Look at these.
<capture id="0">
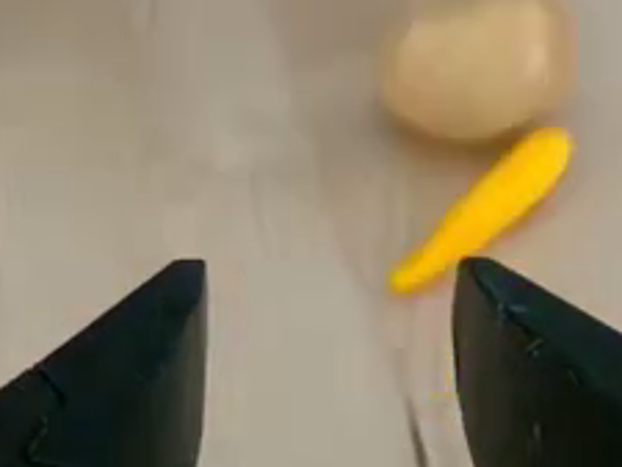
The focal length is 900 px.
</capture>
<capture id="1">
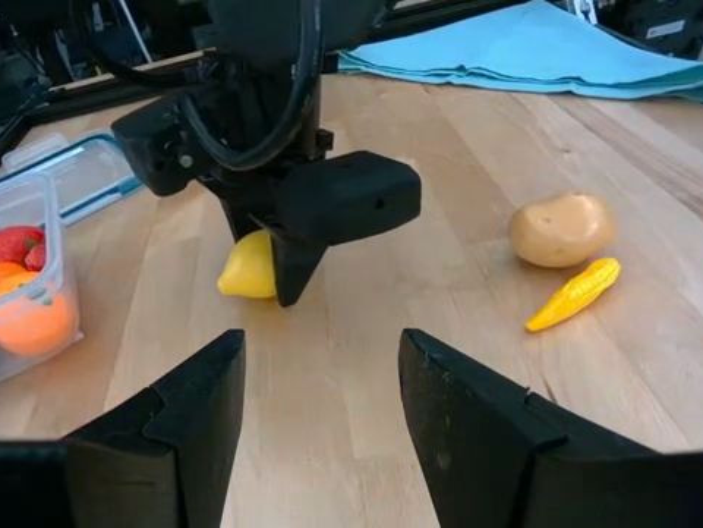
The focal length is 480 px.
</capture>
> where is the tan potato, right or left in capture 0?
right
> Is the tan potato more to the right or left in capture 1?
right
